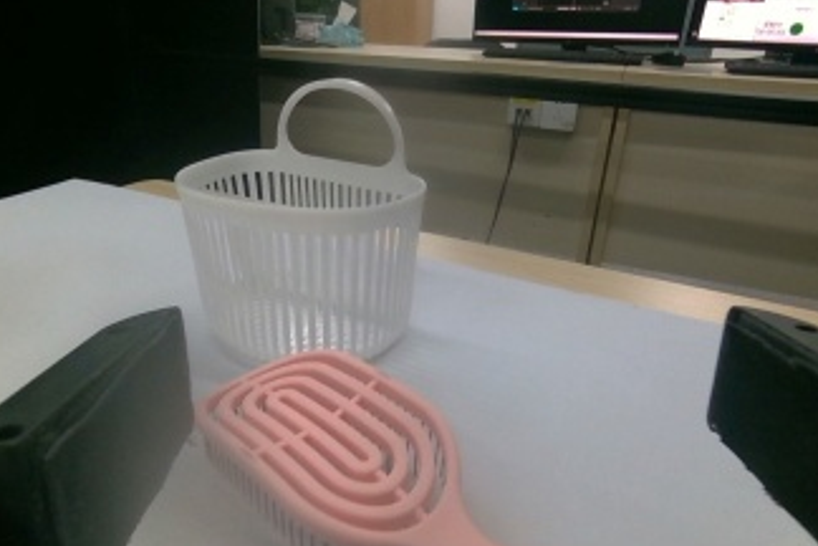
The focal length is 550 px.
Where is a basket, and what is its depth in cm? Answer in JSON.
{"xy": [301, 221], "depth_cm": 25.2}
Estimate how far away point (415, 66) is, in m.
1.182
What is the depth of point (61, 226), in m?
0.487
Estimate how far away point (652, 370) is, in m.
0.301
